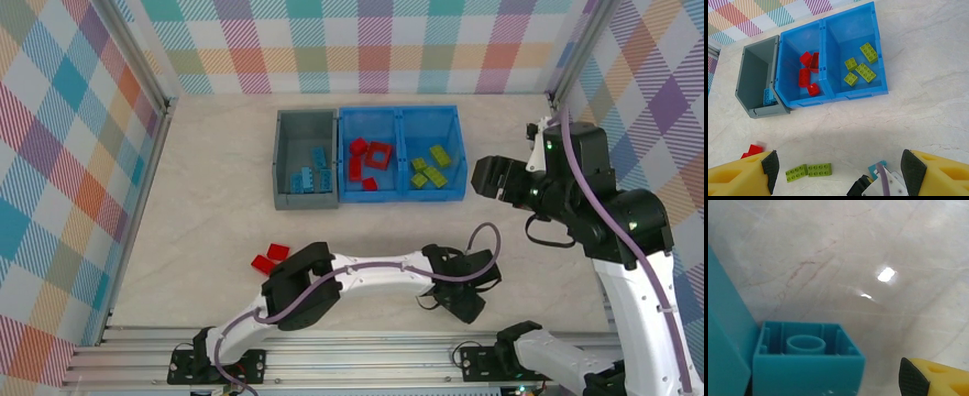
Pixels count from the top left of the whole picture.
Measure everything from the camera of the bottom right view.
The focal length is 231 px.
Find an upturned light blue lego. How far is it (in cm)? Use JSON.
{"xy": [808, 374], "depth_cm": 6.4}
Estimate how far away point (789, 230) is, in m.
0.086
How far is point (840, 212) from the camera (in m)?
0.088
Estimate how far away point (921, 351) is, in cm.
10.4
